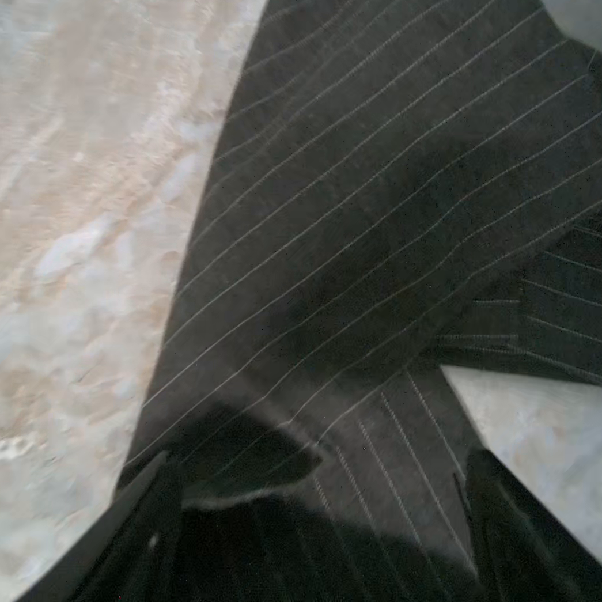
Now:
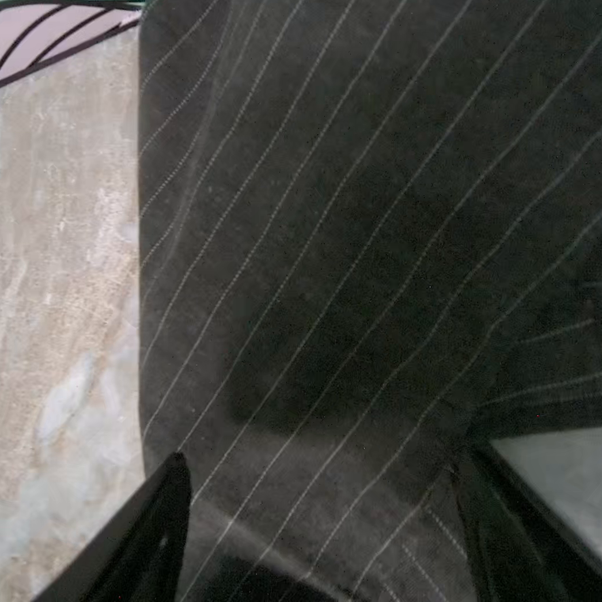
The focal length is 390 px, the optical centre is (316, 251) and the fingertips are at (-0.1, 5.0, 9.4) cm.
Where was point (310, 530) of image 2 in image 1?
[297, 390]
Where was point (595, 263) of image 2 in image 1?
[530, 268]
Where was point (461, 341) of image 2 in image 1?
[434, 291]
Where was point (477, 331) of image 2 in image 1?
[445, 287]
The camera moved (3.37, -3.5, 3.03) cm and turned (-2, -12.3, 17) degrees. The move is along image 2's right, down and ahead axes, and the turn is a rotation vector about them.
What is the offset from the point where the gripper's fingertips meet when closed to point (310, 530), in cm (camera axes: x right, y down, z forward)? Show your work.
In image 1: (297, 390)
Lens distortion: small
Without the rotation = (297, 390) rotated by (2, 12.3, -17) degrees = (420, 365)
Parallax in y = 365 − 530 = -165 px
Pixels from centre = 365 − 251 = 114 px
Depth = (focal length × move down − pixels from centre × move ahead) ÷ parallax = (390 × (-3.5) − 114 × 3.03) ÷ (-165) = (-1365 − 345.42) ÷ (-165) = -1710.42 ÷ (-165) = 10.4 cm
Right of the camera ≈ -0.2 cm
Down from the camera ≈ 7.0 cm
From the fingertips = (right, down, depth) − fingertips = (-0.2, 7.0, 10.4) − (-0.1, 5.0, 9.4) = (-0.1, 2.0, 1.0) cm
Would closing now pinch that exact spot? no
